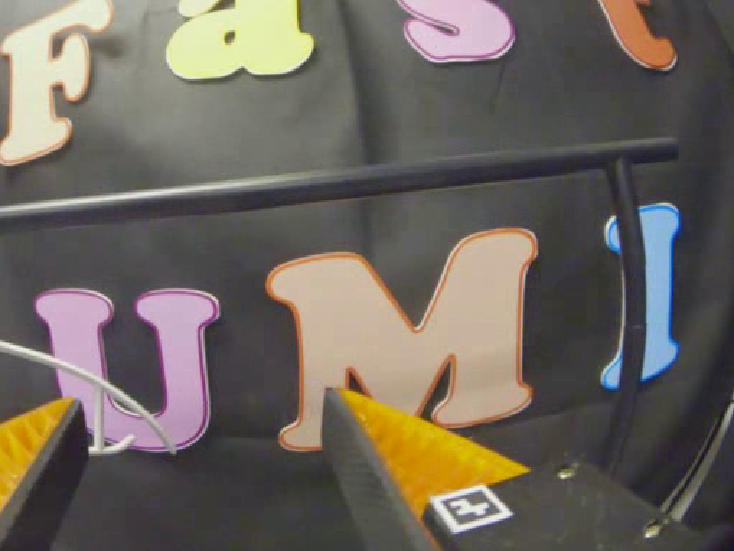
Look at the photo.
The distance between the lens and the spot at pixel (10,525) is 61 millimeters.
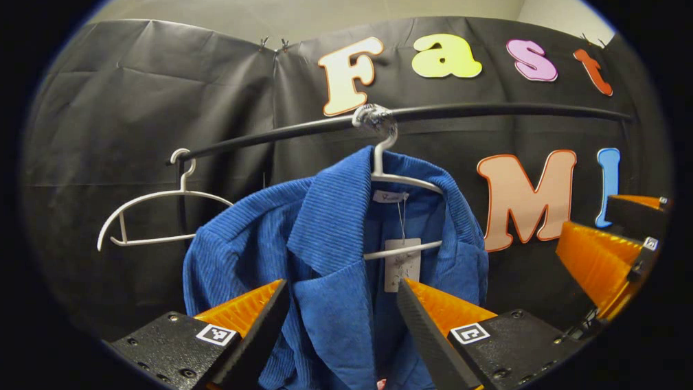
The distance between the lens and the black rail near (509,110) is 187 millimeters.
